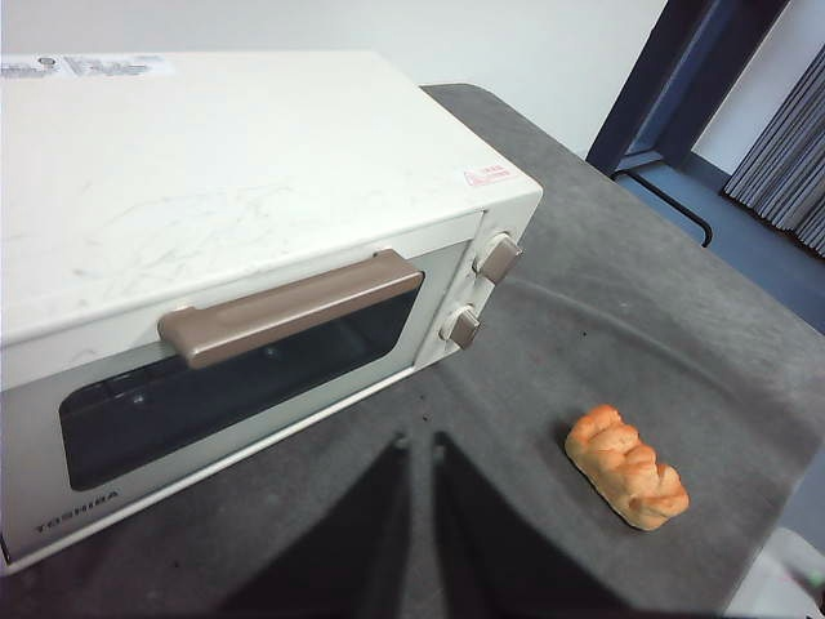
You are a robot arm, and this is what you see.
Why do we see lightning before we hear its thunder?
Light travels much faster through air than sound does.

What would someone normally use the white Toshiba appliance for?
It is normally used for toasting, baking or heating food.

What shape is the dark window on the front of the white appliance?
It is a long rectangle with rounded corners.

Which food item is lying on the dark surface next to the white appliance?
A bumpy, golden-brown loaf of bread is lying on the surface next to the appliance.

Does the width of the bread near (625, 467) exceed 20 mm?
Yes

